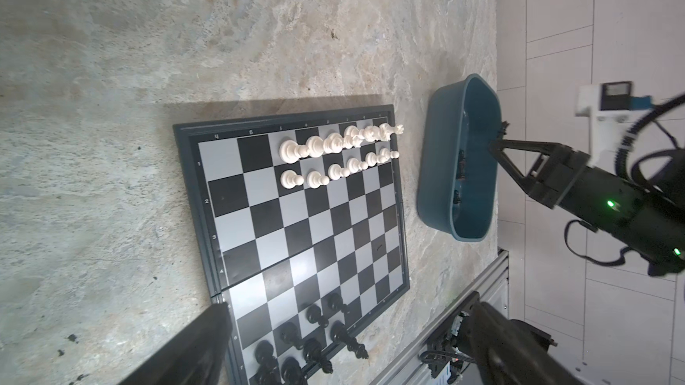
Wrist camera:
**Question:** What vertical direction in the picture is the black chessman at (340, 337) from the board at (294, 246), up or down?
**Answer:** down

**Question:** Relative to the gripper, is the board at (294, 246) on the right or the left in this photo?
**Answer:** left

